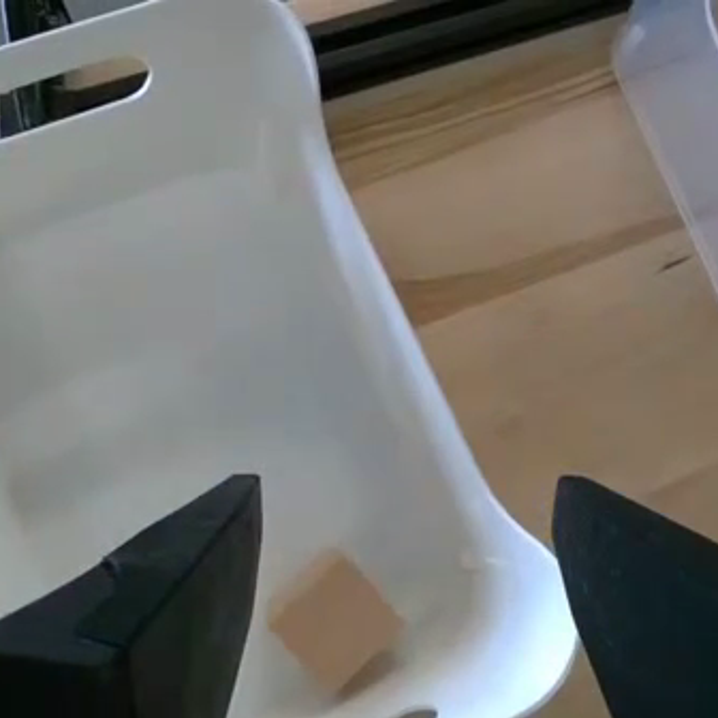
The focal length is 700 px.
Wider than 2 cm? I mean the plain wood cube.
yes

